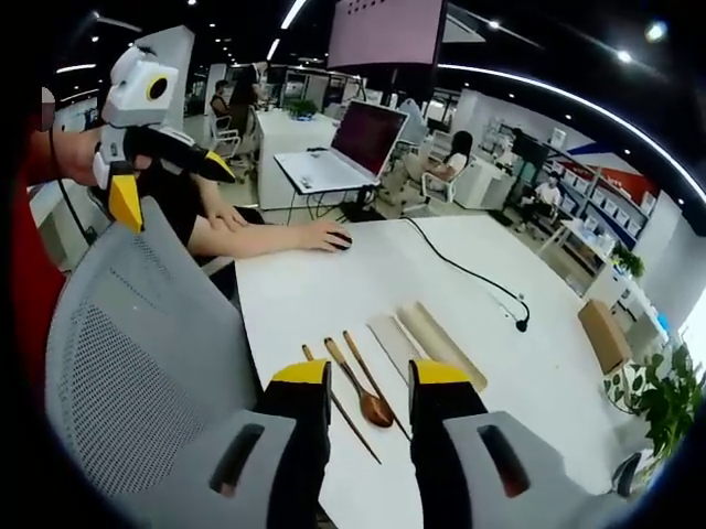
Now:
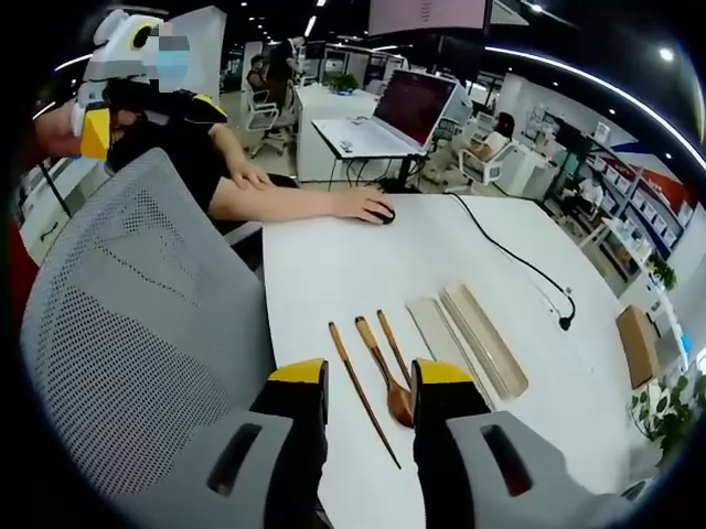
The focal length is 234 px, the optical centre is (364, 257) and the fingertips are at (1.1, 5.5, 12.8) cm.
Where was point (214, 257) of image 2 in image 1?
[199, 291]
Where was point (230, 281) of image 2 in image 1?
[212, 312]
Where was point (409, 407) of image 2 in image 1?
[381, 411]
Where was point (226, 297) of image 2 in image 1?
[212, 326]
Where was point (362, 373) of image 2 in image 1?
[335, 385]
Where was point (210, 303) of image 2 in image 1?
[199, 333]
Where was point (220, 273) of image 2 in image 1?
[204, 305]
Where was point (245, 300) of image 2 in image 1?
[226, 328]
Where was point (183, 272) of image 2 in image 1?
[175, 305]
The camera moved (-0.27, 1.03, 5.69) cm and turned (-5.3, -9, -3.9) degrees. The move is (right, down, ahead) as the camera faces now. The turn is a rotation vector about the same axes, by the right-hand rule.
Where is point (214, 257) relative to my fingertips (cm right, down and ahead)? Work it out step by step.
In image 1: (199, 291)
Lens distortion: too large to triangulate
Depth ≈ 25.8 cm
Right of the camera ≈ -19.5 cm
Down from the camera ≈ 0.0 cm
Offset = (right, down, depth) − fingertips = (-19.5, 0.0, 25.8) − (1.1, 5.5, 12.8) = (-20.6, -5.5, 13.0) cm
Is that point where the fingertips would close? no
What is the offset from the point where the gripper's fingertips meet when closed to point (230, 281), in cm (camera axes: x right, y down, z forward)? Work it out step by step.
In image 1: (212, 312)
Lens distortion: too large to triangulate
Depth ≈ 28.4 cm
Right of the camera ≈ -18.7 cm
Down from the camera ≈ 3.4 cm
Offset = (right, down, depth) − fingertips = (-18.7, 3.4, 28.4) − (1.1, 5.5, 12.8) = (-19.8, -2.1, 15.6) cm
Is that point where the fingertips would close? no
